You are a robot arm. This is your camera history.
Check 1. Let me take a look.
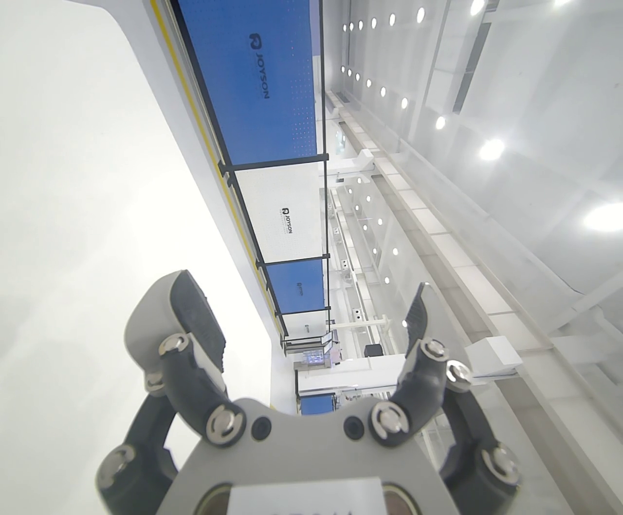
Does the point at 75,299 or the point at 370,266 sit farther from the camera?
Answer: The point at 370,266.
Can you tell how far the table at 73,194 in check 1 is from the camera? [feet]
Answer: 0.6 feet.
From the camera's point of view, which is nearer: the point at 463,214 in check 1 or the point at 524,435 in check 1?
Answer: The point at 524,435 in check 1.
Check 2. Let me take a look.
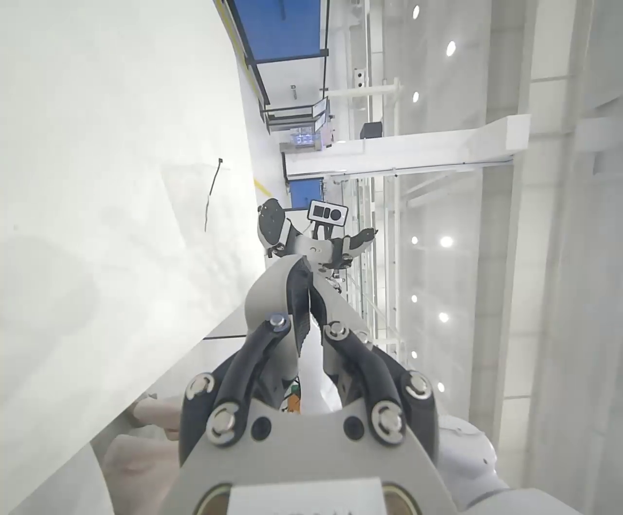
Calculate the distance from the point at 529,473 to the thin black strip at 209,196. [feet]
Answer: 15.7 feet.
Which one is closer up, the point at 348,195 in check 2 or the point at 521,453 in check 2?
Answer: The point at 521,453 in check 2.
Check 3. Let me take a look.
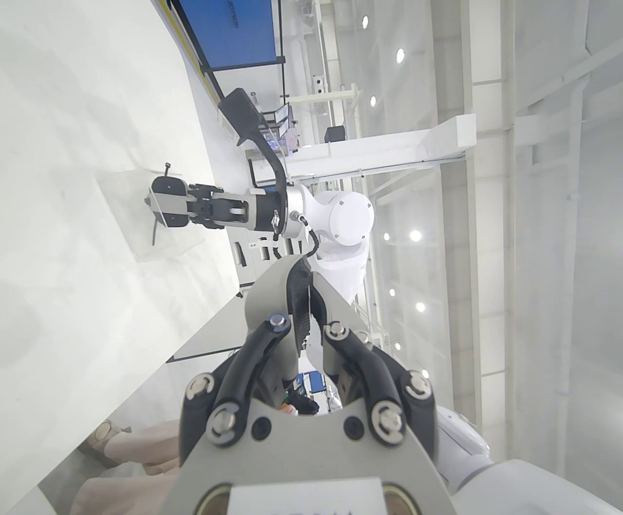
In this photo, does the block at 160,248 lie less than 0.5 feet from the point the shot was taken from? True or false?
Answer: False.
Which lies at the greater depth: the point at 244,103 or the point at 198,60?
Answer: The point at 198,60.
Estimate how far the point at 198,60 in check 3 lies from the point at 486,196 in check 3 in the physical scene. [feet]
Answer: 12.3 feet.
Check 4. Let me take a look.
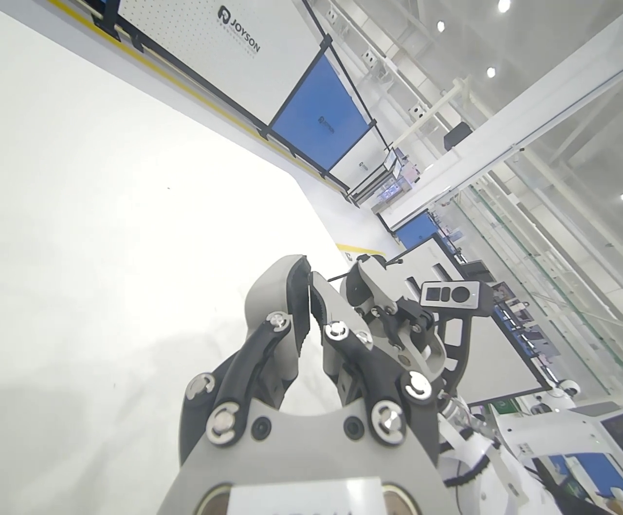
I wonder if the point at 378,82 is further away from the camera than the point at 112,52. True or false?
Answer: True.
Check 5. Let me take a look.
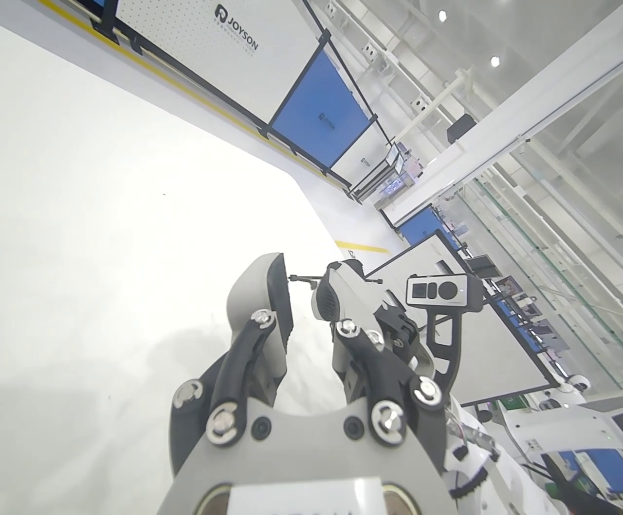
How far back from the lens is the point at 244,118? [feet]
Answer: 7.4 feet.
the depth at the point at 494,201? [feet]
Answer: 13.9 feet.
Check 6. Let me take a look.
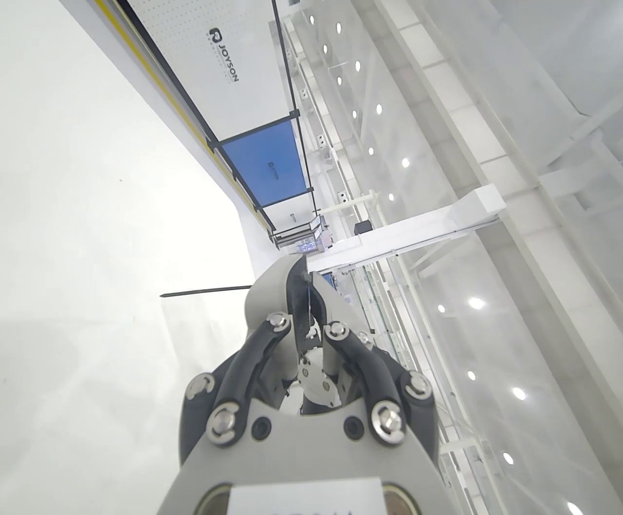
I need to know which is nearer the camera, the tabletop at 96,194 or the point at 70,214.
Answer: The point at 70,214.
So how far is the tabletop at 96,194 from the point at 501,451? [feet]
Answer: 18.8 feet.
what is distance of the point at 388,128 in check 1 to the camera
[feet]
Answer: 18.0 feet.
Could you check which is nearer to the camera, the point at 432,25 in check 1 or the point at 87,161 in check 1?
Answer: The point at 87,161 in check 1.
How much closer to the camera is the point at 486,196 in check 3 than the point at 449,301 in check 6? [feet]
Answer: 4.2 feet.
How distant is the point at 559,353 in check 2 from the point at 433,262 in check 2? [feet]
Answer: 6.8 feet.
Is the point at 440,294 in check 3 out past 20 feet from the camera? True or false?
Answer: False.
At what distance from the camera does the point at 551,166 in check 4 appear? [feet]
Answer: 11.7 feet.
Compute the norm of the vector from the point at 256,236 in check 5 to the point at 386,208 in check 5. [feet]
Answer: 13.0 feet.
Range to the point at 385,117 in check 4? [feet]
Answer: 15.1 feet.
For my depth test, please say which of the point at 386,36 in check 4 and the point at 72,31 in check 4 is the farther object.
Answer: The point at 386,36 in check 4.
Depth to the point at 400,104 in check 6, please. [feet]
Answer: 12.5 feet.
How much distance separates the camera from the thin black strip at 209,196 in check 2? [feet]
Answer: 1.1 feet.
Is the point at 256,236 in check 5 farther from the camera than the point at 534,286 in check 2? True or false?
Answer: False.
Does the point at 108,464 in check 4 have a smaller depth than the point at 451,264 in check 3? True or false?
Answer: True.
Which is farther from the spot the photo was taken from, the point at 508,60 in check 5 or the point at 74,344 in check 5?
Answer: The point at 508,60 in check 5.
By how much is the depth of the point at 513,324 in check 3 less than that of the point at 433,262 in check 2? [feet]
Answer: 4.1 feet.
